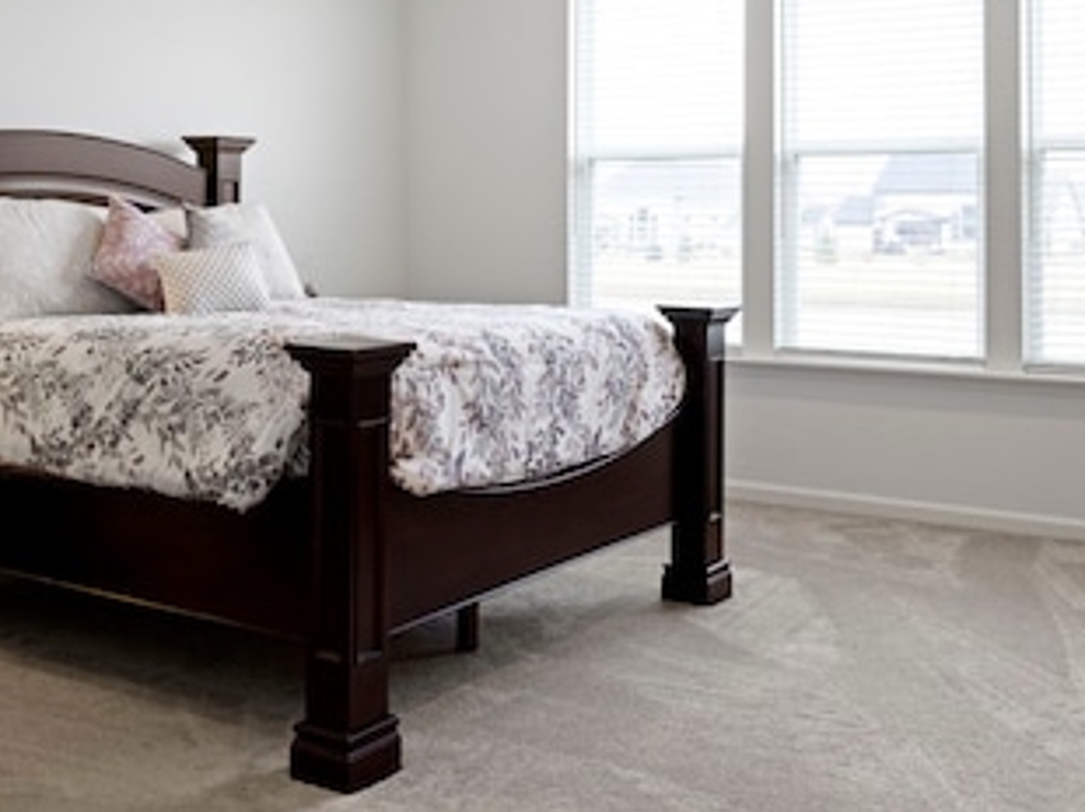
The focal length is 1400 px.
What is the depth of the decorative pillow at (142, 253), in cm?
444.5
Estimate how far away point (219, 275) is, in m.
4.387
